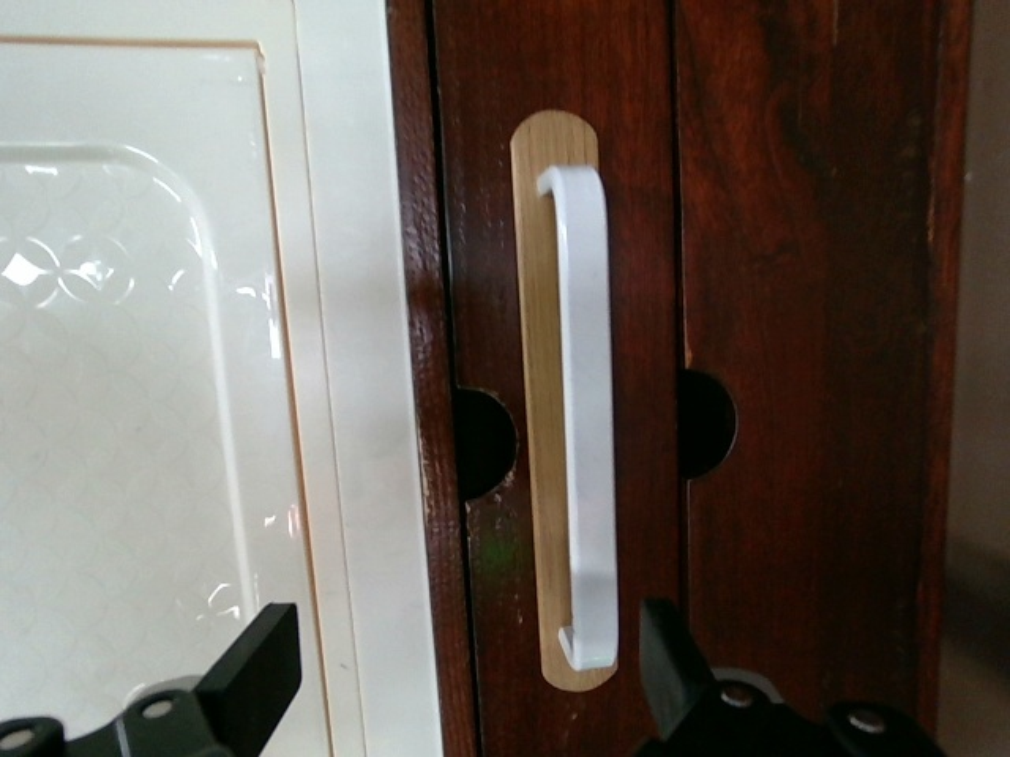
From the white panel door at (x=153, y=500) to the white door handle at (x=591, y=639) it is 15.2 centimeters.
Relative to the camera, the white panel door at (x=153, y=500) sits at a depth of 20.3 centimeters.
